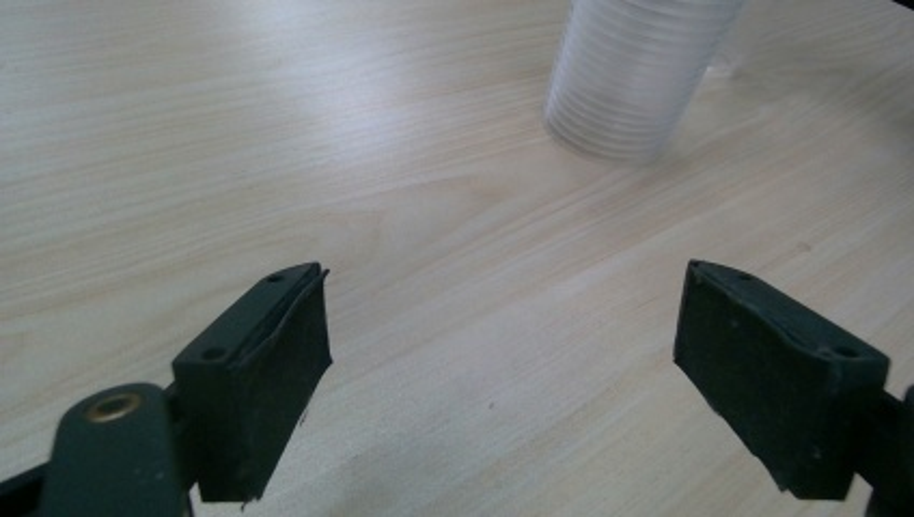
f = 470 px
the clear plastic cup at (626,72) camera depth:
8 in.
